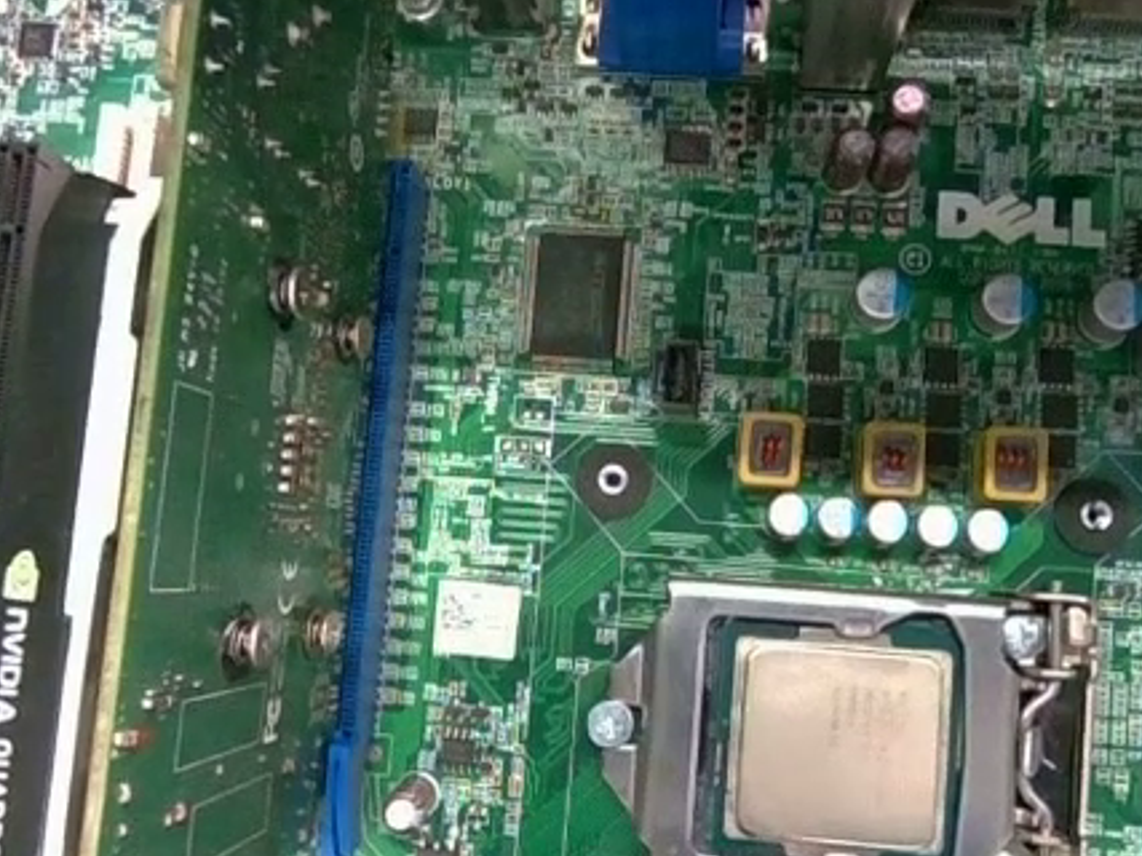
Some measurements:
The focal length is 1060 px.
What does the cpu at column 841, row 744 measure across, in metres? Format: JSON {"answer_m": 0.032}
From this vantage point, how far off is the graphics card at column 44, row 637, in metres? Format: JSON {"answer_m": 0.099}
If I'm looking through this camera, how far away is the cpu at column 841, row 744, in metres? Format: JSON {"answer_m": 0.157}
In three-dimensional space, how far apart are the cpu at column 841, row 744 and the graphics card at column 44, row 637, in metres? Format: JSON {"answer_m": 0.107}
